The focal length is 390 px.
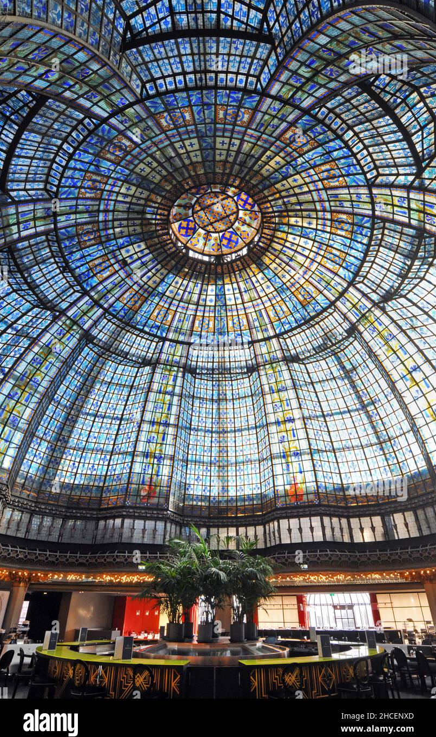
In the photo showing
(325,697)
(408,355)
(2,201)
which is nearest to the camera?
(325,697)

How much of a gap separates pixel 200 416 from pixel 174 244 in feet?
82.8

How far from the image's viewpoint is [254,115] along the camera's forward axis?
97.9 ft

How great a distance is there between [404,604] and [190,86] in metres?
55.6

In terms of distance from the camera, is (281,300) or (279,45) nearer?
(279,45)

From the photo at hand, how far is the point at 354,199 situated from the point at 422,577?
1459 inches

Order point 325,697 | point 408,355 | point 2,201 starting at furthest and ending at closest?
point 408,355, point 2,201, point 325,697

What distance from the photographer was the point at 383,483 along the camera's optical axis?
1829 inches

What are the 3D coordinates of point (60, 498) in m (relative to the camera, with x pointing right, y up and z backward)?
(-19.31, -15.95, -48.35)

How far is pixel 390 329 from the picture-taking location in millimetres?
43598

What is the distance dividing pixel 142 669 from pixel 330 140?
3457cm

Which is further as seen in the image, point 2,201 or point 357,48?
point 2,201

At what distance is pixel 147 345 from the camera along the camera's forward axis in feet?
169

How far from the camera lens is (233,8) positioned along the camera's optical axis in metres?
23.0

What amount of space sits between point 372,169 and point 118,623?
180ft

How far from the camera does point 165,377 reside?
53.0m

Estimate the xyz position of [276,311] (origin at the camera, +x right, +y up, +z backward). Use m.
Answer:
(7.31, 7.07, -49.04)

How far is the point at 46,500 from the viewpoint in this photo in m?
47.0

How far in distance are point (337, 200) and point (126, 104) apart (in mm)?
19340

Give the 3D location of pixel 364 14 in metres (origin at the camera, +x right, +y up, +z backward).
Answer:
(6.62, 15.94, -17.86)

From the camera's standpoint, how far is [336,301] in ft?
148

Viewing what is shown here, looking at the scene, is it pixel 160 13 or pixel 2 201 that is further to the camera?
pixel 2 201

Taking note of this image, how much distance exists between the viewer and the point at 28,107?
2390 centimetres
